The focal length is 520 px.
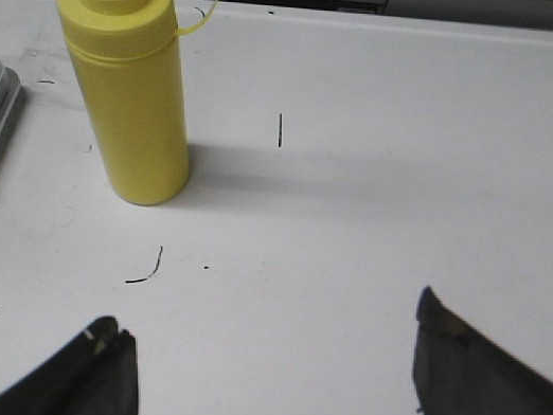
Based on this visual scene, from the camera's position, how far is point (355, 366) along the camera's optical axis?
34.9 centimetres

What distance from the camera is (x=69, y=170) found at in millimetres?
408

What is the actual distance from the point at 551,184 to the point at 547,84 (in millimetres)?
125

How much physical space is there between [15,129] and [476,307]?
15.12 inches

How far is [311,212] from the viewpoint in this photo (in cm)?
41.2

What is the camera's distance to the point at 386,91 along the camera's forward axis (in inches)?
19.41

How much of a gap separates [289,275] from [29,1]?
1.247ft

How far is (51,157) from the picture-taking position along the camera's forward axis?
16.26 inches

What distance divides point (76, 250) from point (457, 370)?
330 millimetres

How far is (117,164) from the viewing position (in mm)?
361

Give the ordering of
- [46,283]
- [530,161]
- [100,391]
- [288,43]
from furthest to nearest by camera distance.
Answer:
[288,43]
[530,161]
[46,283]
[100,391]

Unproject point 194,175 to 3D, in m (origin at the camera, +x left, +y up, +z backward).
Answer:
(0.066, 0.026, -0.419)

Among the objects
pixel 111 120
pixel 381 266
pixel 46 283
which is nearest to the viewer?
pixel 111 120

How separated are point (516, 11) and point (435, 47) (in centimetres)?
10.1

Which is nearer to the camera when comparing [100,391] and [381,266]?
[100,391]

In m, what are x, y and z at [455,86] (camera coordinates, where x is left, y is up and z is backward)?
(-0.170, 0.116, -0.506)

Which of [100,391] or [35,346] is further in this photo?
[35,346]

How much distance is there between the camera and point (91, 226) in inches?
15.14

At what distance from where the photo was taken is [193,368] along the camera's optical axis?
0.337 m

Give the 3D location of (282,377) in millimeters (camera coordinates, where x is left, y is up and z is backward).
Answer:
(-4, -110, -340)

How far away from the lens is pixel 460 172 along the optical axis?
17.67 inches

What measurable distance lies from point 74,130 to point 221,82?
137 mm

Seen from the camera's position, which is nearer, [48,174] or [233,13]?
[48,174]
